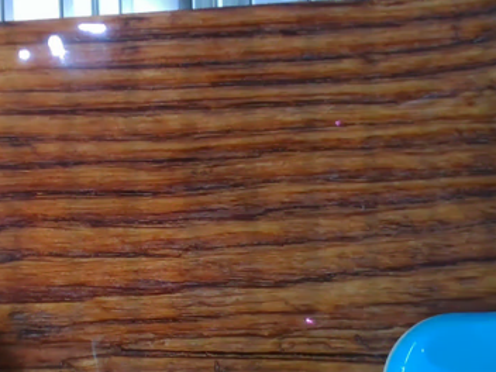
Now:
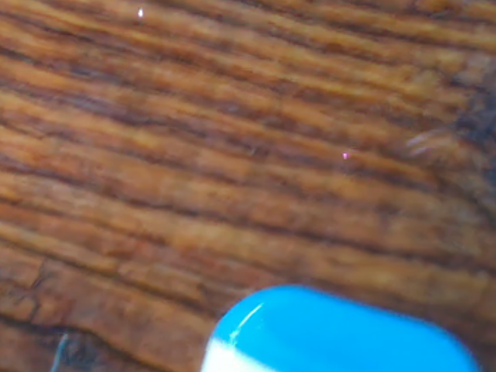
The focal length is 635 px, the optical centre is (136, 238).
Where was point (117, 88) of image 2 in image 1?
[230, 191]
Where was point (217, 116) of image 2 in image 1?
[322, 187]
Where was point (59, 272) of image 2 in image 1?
[233, 365]
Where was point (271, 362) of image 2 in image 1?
out of view
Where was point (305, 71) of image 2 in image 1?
[384, 125]
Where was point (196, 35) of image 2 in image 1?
[282, 125]
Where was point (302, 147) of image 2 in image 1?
[402, 190]
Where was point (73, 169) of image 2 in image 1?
[216, 273]
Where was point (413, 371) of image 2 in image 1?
out of view
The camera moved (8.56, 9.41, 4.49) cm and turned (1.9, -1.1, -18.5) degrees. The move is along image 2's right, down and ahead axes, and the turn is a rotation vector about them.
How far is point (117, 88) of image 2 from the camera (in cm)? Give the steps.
Match in image 1: (230, 191)
Lens distortion: small
Without the rotation = (230, 191) rotated by (-1.9, 1.1, 18.5) degrees = (249, 246)
Shift in y = 246 - 88 = 158 px
Pixels from centre = 246 - 238 = 8 px
Depth = (focal length · move down - pixels from centre · move ahead) / shift = (635 · 9.41 - 8 · 4.49) / 158 = (5975.35 - 35.92) / 158 = 5939.43 / 158 = 37.6 cm
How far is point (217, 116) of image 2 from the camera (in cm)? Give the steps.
Match in image 1: (322, 187)
Lens distortion: small
Without the rotation = (322, 187) rotated by (-1.9, 1.1, 18.5) degrees = (338, 271)
Shift in y = 271 - 116 = 155 px
Pixels from centre = 271 - 238 = 33 px
Depth = (focal length · move down - pixels from centre · move ahead) / shift = (635 · 9.41 - 33 · 4.49) / 155 = (5975.35 - 148.17) / 155 = 5827.18 / 155 = 37.6 cm
